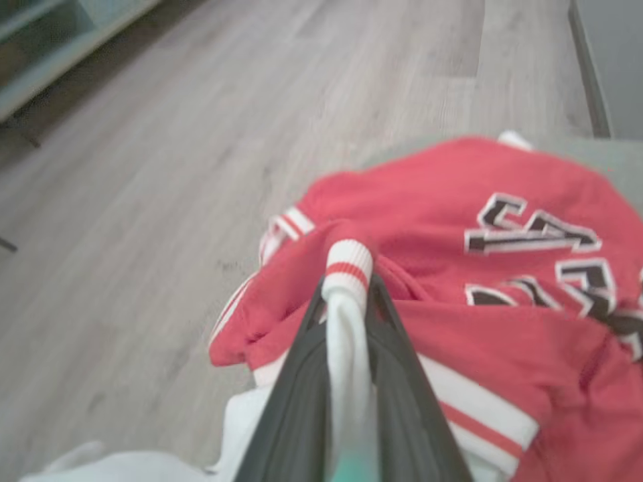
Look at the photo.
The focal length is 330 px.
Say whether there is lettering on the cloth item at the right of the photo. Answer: Yes, there is
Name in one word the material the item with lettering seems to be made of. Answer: Fabric
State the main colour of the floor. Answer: Greyish beige
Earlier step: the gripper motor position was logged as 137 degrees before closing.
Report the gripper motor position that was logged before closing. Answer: 137 degrees
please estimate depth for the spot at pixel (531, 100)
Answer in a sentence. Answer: From the lens, the spot at pixel (531, 100) is about 846 mm away.
